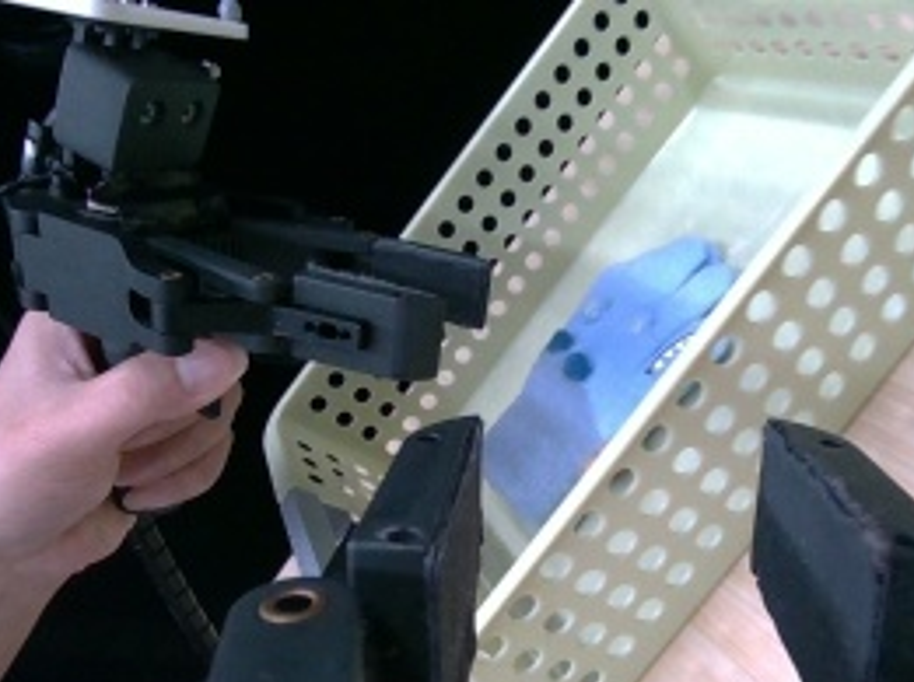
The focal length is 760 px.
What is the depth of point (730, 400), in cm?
21.4
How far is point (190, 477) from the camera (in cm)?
28.9
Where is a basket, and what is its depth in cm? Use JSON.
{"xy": [709, 92], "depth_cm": 38.7}
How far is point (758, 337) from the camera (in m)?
0.21
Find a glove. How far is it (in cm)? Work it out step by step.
Position in the image: (653, 299)
Edge pixels: (500, 491), (699, 238)
Apparent size = √((699 − 500)² + (491 − 238)²) = 322 px
Real size ≈ 13.4 cm
Distance = focal length × real size / apparent size = 760 × 13.4 / 322 = 31.6 cm
